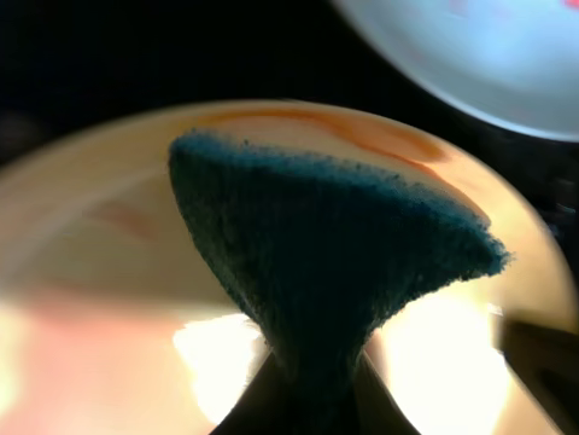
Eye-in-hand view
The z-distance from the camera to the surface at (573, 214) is 12.6 cm.
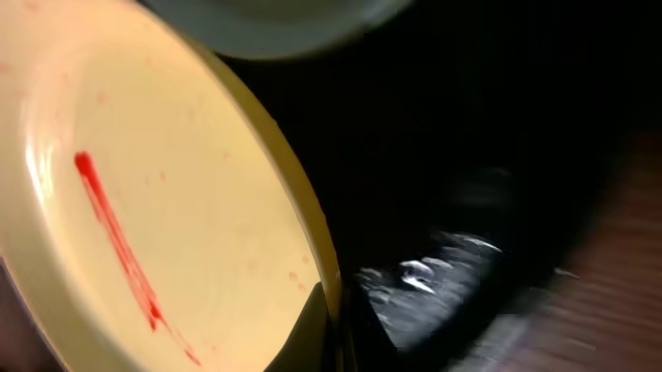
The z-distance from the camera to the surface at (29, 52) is 12.3 cm.
